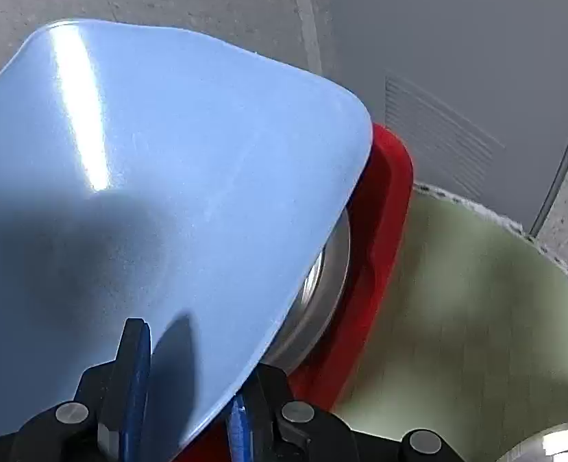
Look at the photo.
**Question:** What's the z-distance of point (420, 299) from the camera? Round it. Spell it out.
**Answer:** Twenty-eight centimetres.

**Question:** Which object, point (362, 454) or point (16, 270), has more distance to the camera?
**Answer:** Point (16, 270).

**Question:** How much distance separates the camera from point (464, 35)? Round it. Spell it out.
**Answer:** Eighty centimetres.

